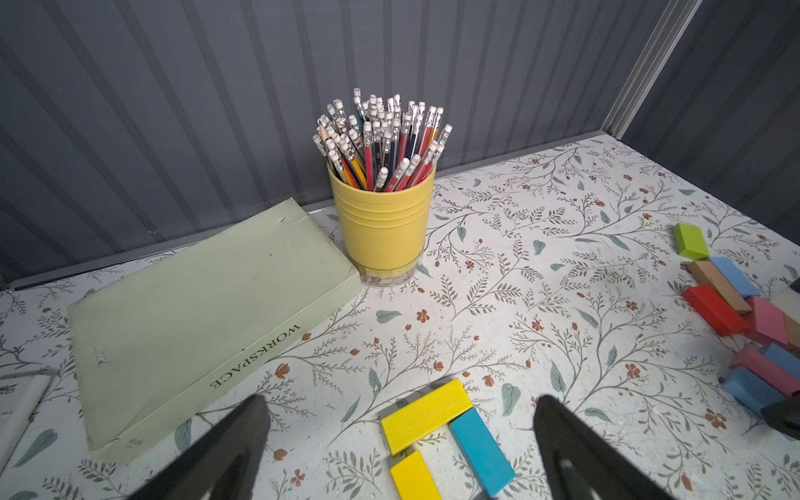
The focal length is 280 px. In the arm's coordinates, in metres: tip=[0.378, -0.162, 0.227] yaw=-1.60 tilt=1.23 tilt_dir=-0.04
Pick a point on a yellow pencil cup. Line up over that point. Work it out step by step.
Yellow pencil cup: pixel (381, 219)
Where the gripper would land: (393, 484)
Gap right in the picture ≈ -0.015 m
Gap up in the picture ≈ 0.187 m
Picture right, in the arm's axes = (cos(yaw), sin(yaw)) = (cos(-1.60), sin(-1.60)) = (-0.029, -1.000)
Picture up, in the arm's axes = (-sin(yaw), cos(yaw)) = (1.000, -0.029)
Move = gap right · picture right + gap up · picture up = -0.015 · (-0.029, -1.000) + 0.187 · (1.000, -0.029) = (0.187, 0.010) m
Target = tip + move = (0.378, -0.162) + (0.187, 0.010) = (0.565, -0.152) m
Distance to move = √(0.187² + 0.010²) = 0.187 m
Already lined up (within 0.02 m)? 0.187 ≥ 0.02, so no
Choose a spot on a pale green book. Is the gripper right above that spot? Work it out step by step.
Pale green book: pixel (179, 328)
Where the gripper would land: (393, 484)
Gap right in the picture ≈ -0.229 m
Gap up in the picture ≈ 0.119 m
Picture right, in the arm's axes = (cos(yaw), sin(yaw)) = (cos(-1.60), sin(-1.60)) = (-0.029, -1.000)
Picture up, in the arm's axes = (-sin(yaw), cos(yaw)) = (1.000, -0.029)
Move = gap right · picture right + gap up · picture up = -0.229 · (-0.029, -1.000) + 0.119 · (1.000, -0.029) = (0.126, 0.226) m
Target = tip + move = (0.378, -0.162) + (0.126, 0.226) = (0.504, 0.064) m
Distance to move = √(0.126² + 0.226²) = 0.259 m
Lined up (within 0.02 m)? 0.259 ≥ 0.02, so no
